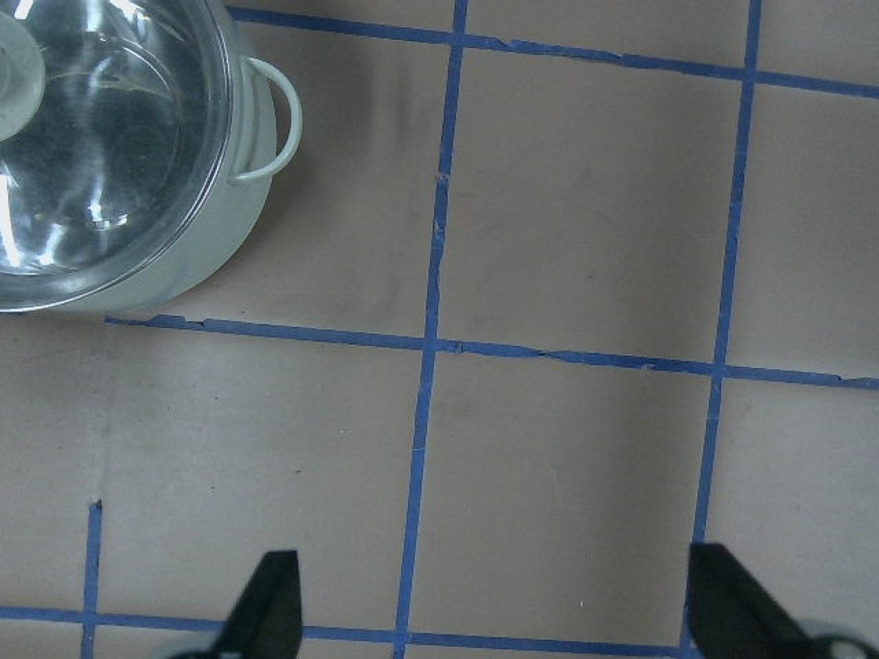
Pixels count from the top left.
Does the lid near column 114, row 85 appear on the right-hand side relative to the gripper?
No
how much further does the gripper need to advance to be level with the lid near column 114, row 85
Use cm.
24.9 cm
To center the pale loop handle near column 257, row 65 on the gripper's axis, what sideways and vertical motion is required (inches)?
4.7 in left and 7.4 in up
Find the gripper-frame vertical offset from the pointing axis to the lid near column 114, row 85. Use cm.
18.4 cm up
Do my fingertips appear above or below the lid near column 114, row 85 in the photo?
Below
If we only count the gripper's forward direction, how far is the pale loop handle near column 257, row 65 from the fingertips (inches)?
8.8 in
